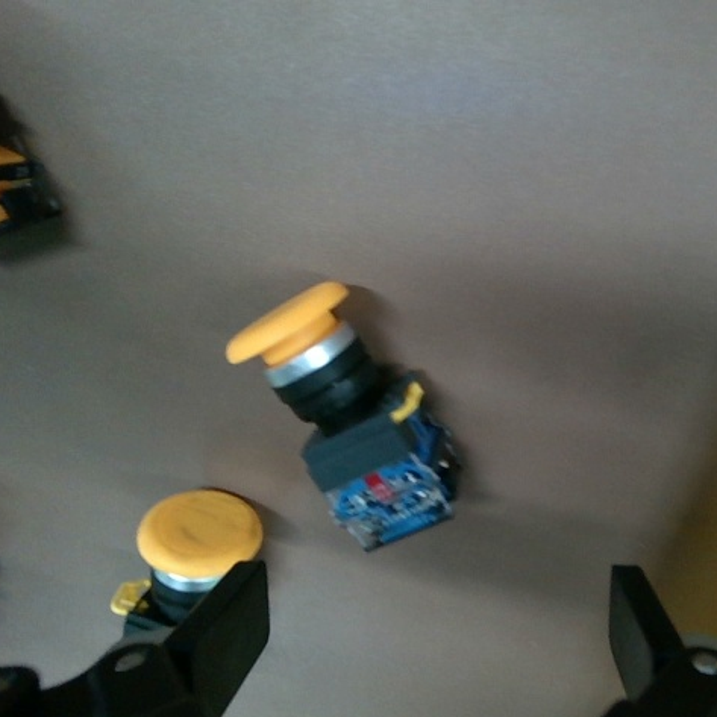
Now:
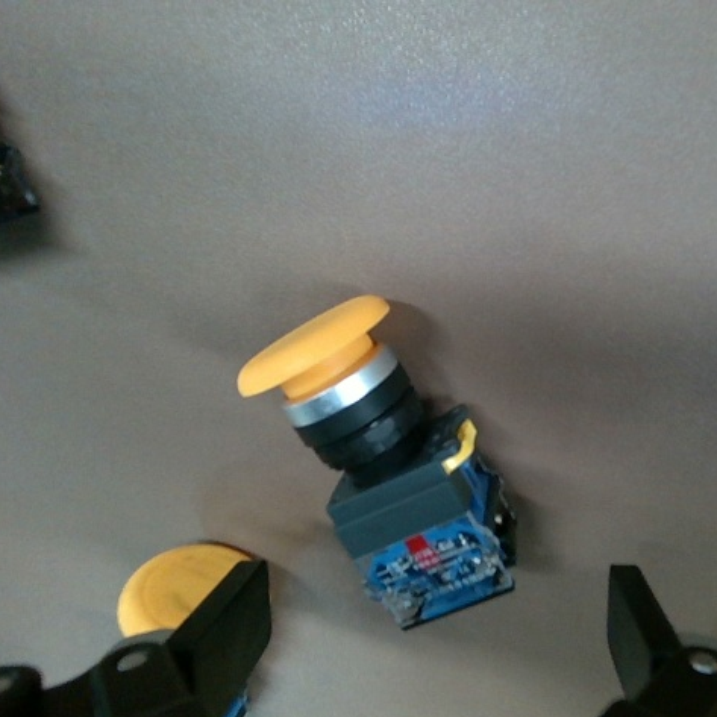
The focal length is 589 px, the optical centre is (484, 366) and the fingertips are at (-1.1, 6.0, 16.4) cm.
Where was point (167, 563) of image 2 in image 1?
[175, 504]
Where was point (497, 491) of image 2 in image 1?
[444, 441]
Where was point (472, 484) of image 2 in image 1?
[418, 433]
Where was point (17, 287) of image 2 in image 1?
[44, 278]
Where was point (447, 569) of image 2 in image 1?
[398, 501]
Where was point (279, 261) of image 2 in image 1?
[259, 253]
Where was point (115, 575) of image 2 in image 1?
[133, 518]
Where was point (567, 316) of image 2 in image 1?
[504, 296]
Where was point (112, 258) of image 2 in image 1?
[121, 253]
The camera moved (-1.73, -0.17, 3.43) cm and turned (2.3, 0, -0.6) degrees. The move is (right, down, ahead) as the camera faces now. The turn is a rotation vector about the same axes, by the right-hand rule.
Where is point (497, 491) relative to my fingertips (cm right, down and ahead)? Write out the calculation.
In image 1: (444, 441)
Lens distortion: small
Without the rotation = (444, 441) rotated by (-2.3, 0, 0.6) degrees = (443, 465)
Parallax in x = 443 − 497 = -54 px
Pixels from centre = 443 − 484 = -41 px
Depth = (focal length × move right − pixels from centre × move ahead) / parallax = (589 × (-1.73) − (-41) × 3.43) / (-54) = (-1018.97 − (-140.63)) / (-54) = -878.34 / (-54) = 16.3 cm
Right of the camera = (x − centre x) × depth / focal length = (497 − 484) × 16.3 / 589 = 0.4 cm
Down from the camera = (y − centre y) × depth / focal length = (491 − 366) × 16.3 / 589 = 3.5 cm
Offset = (right, down, depth) − fingertips = (0.4, 3.5, 16.3) − (-1.1, 6.0, 16.4) = (1.5, -2.5, -0.1) cm
Would closing now pinch that exact spot? no
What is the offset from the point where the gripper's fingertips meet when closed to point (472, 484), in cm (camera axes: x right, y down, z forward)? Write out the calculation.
In image 1: (418, 433)
Lens distortion: small
Without the rotation = (418, 433) rotated by (-2.3, 0, 0.6) degrees = (417, 456)
Parallax in x = 417 − 472 = -55 px
Pixels from centre = 417 − 484 = -67 px
Depth = (focal length × move right − pixels from centre × move ahead) / parallax = (589 × (-1.73) − (-67) × 3.43) / (-55) = (-1018.97 − (-229.81)) / (-55) = -789.16 / (-55) = 14.3 cm
Right of the camera = (x − centre x) × depth / focal length = (472 − 484) × 14.3 / 589 = -0.3 cm
Down from the camera = (y − centre y) × depth / focal length = (484 − 366) × 14.3 / 589 = 2.9 cm
Offset = (right, down, depth) − fingertips = (-0.3, 2.9, 14.3) − (-1.1, 6.0, 16.4) = (0.8, -3.1, -2.1) cm
Would closing now pinch that exact spot? no
